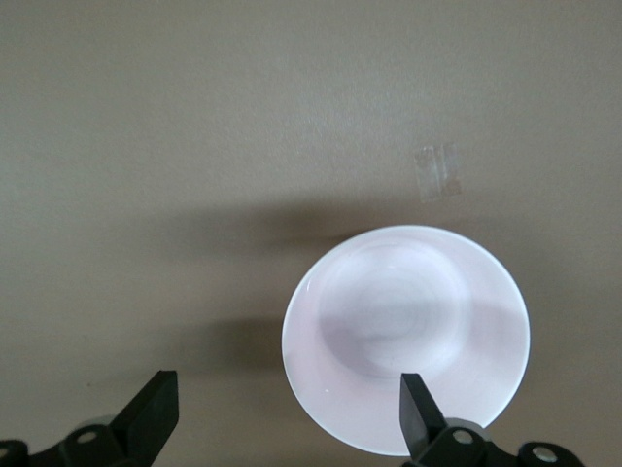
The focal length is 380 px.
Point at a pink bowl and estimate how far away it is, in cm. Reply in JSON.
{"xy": [389, 322], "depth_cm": 22.7}
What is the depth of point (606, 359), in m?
0.23
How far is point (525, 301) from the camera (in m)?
0.22
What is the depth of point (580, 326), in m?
0.23
